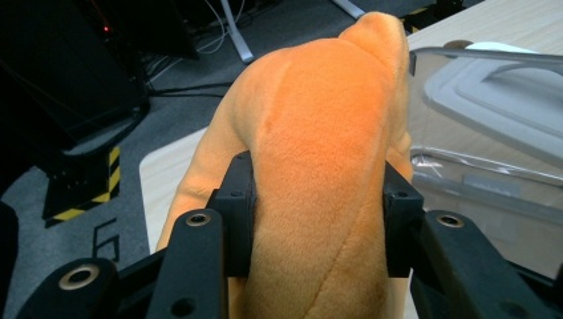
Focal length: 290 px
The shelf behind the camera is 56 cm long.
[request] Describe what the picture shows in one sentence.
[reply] A black two-fingered gripper holds a soft orange plush object above a light-coloured table, with a clear plastic container to the right and a grey floor with cables in the background.
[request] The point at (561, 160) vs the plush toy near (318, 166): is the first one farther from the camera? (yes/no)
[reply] Yes
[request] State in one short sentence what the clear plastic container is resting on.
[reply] The clear plastic container is on the light-coloured table.
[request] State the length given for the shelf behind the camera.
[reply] 56 cm
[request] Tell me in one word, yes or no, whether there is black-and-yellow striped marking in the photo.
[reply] Yes
